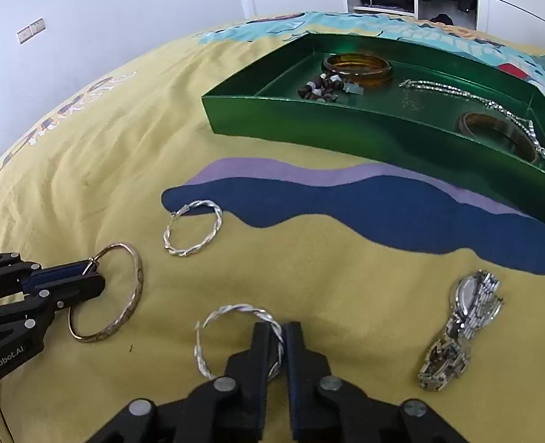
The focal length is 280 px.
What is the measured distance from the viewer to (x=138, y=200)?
18.4cm

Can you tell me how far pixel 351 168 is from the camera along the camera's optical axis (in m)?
0.155

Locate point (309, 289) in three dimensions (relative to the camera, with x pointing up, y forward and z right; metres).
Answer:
(-0.029, 0.114, 0.016)

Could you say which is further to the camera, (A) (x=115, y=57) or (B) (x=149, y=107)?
(A) (x=115, y=57)

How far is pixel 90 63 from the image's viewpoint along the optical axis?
47.55 inches

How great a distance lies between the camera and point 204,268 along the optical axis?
13.3cm

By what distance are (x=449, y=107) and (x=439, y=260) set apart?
0.174 metres

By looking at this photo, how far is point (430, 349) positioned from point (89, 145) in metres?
0.367

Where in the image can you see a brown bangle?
[503,133]

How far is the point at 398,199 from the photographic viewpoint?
135 mm

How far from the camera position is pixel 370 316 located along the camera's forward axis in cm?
10.1

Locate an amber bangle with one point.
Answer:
[358,68]

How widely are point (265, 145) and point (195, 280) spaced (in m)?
0.104

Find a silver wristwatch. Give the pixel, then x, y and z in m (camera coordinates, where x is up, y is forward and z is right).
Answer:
(461, 329), at (-0.042, 0.088, 0.079)

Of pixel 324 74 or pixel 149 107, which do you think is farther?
pixel 149 107

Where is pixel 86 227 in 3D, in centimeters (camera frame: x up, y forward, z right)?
(0.0, 17.9, -14.4)

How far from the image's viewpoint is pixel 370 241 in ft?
0.402

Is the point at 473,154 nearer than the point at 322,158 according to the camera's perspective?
Yes

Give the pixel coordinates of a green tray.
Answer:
(376, 133)

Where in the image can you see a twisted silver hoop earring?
[209,329]

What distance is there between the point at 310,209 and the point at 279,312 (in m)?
0.056

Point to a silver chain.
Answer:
[492, 105]

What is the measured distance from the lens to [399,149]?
0.476ft
